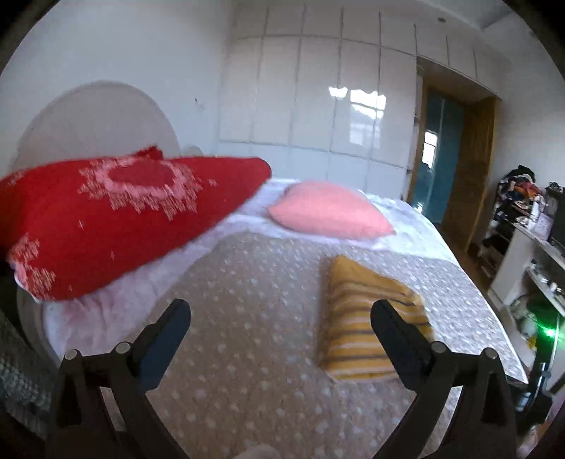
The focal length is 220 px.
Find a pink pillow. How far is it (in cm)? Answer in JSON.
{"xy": [328, 211], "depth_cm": 66.8}
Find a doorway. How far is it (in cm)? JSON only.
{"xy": [451, 169], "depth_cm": 244.9}
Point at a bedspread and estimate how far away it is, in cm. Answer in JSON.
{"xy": [247, 300], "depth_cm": 42.5}
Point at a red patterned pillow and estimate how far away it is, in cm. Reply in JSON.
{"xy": [106, 218], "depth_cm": 35.3}
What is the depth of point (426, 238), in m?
0.83
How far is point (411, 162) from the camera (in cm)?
236.0
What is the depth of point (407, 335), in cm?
7.1
